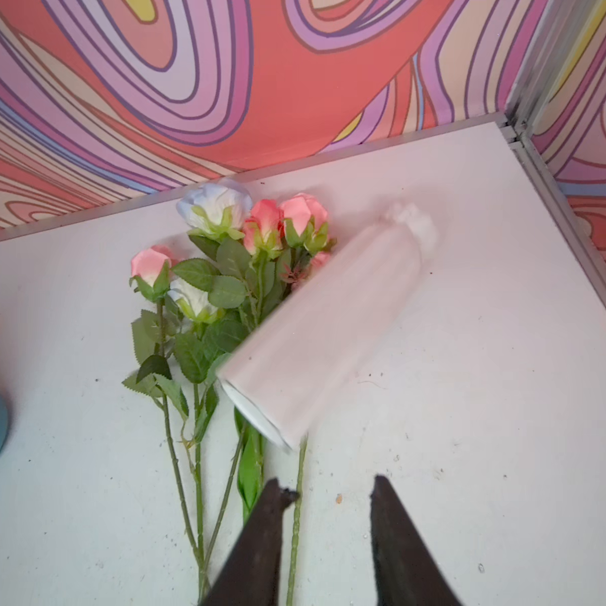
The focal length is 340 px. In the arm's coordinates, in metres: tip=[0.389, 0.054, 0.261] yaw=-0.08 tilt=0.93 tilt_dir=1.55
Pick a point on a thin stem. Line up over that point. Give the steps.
Thin stem: pixel (241, 443)
Where the gripper would land: (345, 488)
Gap right in the picture ~ -0.099 m
Gap up in the picture ~ 0.036 m
Picture right, in the arm's axes = (cos(yaw), sin(yaw)) = (cos(-0.08), sin(-0.08)) = (0.997, -0.080)
Picture up, in the arm's axes = (-sin(yaw), cos(yaw)) = (0.080, 0.997)
Move = gap right * picture right + gap up * picture up = -0.099 * (0.997, -0.080) + 0.036 * (0.080, 0.997) = (-0.096, 0.044) m
Target = tip + move = (0.389, 0.054) + (-0.096, 0.044) = (0.293, 0.098) m
Length of the move = sqrt((-0.096)**2 + 0.044**2) = 0.106 m
Lined up already (within 0.02 m)? 0.106 >= 0.02, so no
